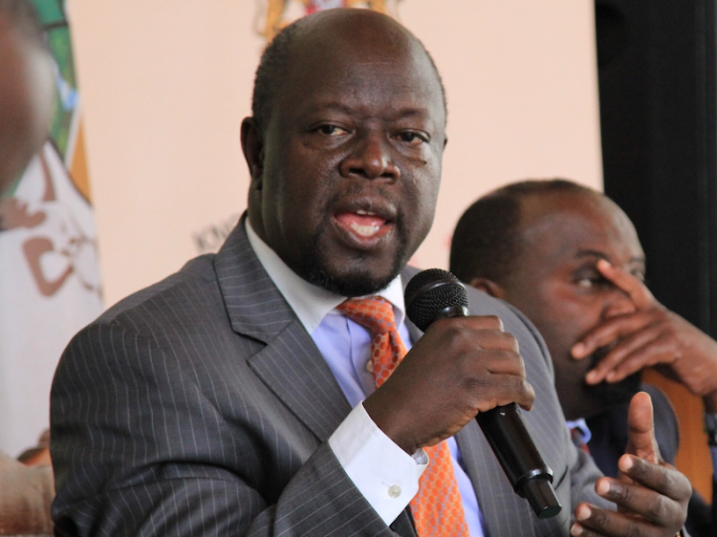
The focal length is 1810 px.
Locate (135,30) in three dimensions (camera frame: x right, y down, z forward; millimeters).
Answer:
(-619, -662, 5031)

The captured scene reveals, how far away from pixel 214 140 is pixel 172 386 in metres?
2.32

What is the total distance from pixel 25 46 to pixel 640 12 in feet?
13.5

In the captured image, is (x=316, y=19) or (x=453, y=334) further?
(x=316, y=19)

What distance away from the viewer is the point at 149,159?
5098 mm

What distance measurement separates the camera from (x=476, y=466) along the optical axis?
3719 mm

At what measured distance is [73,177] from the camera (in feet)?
15.6

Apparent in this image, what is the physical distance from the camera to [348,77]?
355 cm

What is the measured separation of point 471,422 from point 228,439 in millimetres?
889

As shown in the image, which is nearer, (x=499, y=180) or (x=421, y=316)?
(x=421, y=316)

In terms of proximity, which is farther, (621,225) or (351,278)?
(621,225)

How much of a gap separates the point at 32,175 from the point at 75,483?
1655 millimetres

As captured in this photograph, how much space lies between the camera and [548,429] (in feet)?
13.5

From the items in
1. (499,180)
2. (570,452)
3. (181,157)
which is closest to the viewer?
(570,452)

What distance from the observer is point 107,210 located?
4977 mm

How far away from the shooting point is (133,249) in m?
5.04

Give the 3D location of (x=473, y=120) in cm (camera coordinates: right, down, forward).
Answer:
(42, -54, 669)

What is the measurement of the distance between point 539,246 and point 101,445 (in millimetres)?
2439

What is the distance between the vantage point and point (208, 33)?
5.36 m

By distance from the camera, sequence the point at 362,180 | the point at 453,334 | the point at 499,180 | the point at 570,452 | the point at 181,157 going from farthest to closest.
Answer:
the point at 499,180 > the point at 181,157 > the point at 570,452 > the point at 362,180 > the point at 453,334

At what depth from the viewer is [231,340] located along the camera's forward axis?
3428mm

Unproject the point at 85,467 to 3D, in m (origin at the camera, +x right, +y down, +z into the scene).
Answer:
(-0.46, 0.34, 3.09)

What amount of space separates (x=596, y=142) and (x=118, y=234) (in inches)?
107
